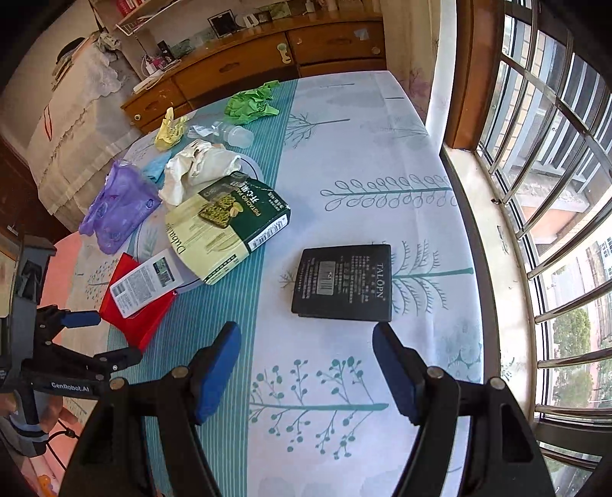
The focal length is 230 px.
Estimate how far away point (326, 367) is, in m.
0.158
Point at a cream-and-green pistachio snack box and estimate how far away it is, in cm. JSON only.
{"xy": [226, 226], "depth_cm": 17.7}
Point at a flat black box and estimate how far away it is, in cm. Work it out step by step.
Pixel: (344, 279)
Opposite edges: (294, 283), (391, 283)
Apparent size = 391 − 294 = 97 px
True size ≈ 7.2 cm
Distance = focal length × true size ÷ apparent size = 230 × 7.2 ÷ 97 = 17.1 cm
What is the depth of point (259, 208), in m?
0.183
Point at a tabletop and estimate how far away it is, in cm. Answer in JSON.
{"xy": [383, 161], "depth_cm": 21.8}
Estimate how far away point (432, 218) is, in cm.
18.2
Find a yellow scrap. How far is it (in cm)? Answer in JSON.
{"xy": [170, 130], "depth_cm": 30.7}
